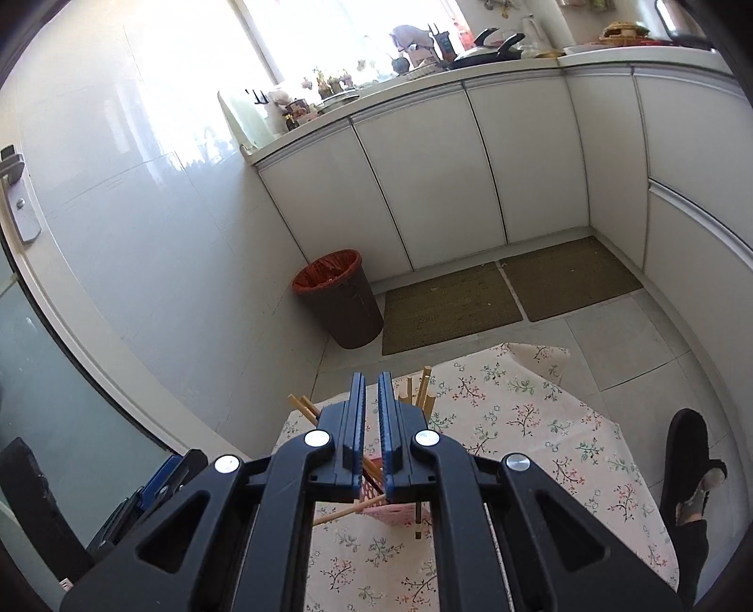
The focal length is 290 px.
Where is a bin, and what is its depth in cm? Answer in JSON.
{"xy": [333, 285], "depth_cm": 89.0}
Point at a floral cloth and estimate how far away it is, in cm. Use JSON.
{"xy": [500, 400], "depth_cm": 40.7}
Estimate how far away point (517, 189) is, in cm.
88.7
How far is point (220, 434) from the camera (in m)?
0.563
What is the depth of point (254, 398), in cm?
70.7
